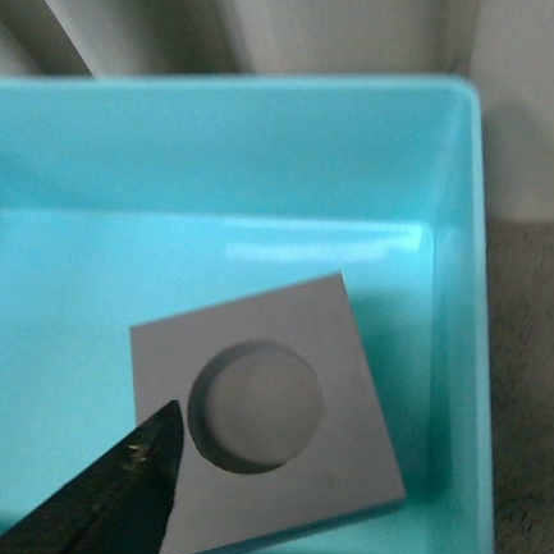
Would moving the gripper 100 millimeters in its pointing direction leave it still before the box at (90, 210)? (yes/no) yes
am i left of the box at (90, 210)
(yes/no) no
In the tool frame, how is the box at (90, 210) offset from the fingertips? left 168 millimeters, down 48 millimeters, forward 247 millimeters
